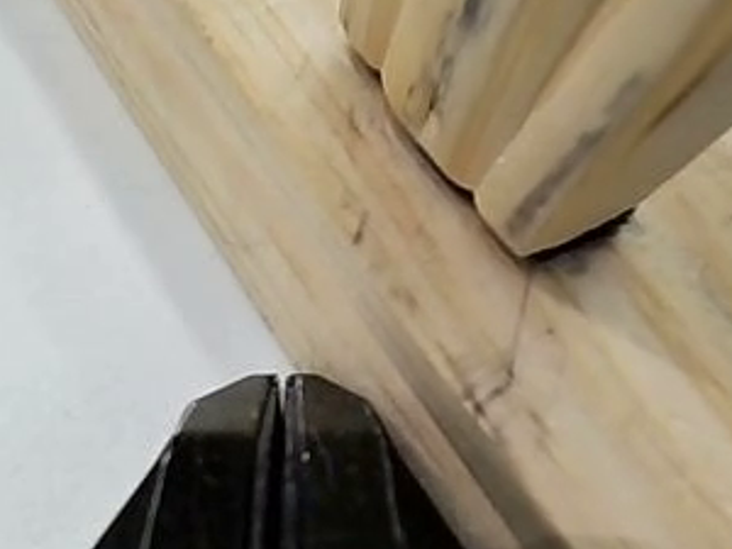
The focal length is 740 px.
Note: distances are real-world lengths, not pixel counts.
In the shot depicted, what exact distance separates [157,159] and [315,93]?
0.152 ft

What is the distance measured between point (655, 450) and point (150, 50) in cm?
9.0

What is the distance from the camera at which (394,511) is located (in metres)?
0.070

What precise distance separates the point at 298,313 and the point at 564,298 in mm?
34

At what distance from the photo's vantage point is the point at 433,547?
65mm

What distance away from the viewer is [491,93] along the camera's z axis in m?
0.075

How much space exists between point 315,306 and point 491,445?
30 millimetres

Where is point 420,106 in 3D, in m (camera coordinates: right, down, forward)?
(0.006, -0.018, 0.084)

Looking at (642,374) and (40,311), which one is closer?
(642,374)

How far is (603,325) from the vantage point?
8.4 cm

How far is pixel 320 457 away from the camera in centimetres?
7.6

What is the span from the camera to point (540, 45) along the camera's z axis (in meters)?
0.069

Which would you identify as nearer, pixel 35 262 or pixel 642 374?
pixel 642 374

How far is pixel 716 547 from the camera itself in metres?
0.074

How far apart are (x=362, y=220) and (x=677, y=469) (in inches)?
1.66

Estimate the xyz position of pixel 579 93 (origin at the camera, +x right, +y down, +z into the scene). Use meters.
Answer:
(0.018, -0.015, 0.068)

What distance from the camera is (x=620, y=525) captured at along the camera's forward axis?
0.073 meters

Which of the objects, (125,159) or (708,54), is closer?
(708,54)

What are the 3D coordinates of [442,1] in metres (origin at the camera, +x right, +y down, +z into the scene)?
(0.007, -0.026, 0.075)

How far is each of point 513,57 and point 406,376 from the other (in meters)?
0.034

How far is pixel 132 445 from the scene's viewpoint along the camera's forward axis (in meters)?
0.101

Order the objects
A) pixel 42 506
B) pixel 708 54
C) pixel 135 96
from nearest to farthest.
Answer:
pixel 708 54
pixel 42 506
pixel 135 96

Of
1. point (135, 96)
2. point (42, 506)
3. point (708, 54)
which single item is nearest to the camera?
point (708, 54)
